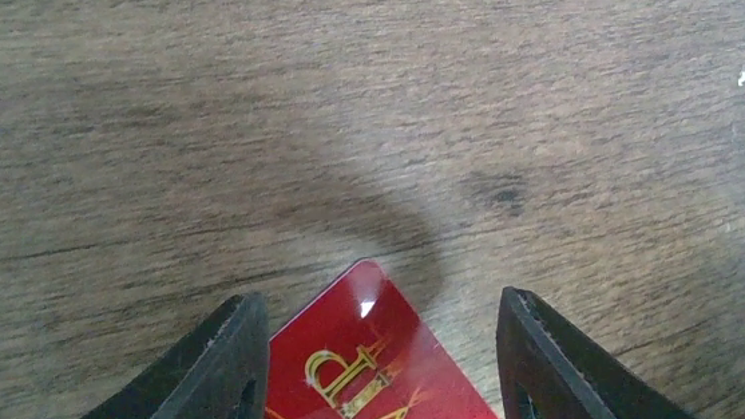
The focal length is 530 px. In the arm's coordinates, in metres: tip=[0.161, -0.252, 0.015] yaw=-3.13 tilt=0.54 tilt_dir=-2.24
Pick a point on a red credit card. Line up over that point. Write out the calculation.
Red credit card: at (364, 379)
Where the gripper would land: (365, 305)
Offset right in the picture ≈ -0.001 m
Offset up in the picture ≈ -0.015 m
Picture right, in the arm's axes = (cos(yaw), sin(yaw)) = (cos(-3.13), sin(-3.13)) = (-1.000, -0.012)
Picture up, in the arm's axes = (-sin(yaw), cos(yaw)) = (0.012, -1.000)
Move = offset right × picture right + offset up × picture up = -0.001 × (-1.000, -0.012) + (-0.015) × (0.012, -1.000) = (0.001, 0.015) m
Target = tip + move = (0.161, -0.252) + (0.001, 0.015) = (0.162, -0.237) m
Distance to move = √(0.001² + 0.015²) = 0.015 m
Lined up before moving (within 0.02 m)? 0.015 < 0.02, so yes
